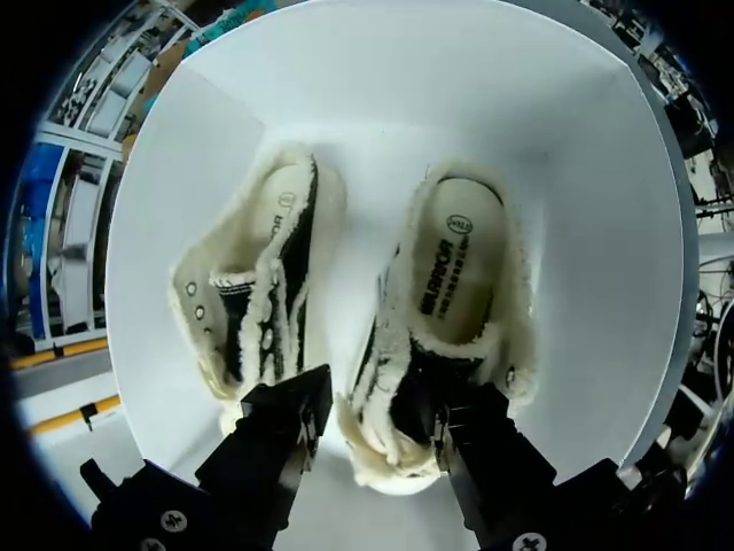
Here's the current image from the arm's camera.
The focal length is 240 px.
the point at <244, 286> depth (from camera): 12.5 centimeters.
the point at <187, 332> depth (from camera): 12.3 centimeters.
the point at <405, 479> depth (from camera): 11.8 centimeters.
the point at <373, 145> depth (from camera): 19.2 centimeters.
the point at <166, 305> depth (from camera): 14.7 centimeters.
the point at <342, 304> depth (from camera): 20.0 centimeters.
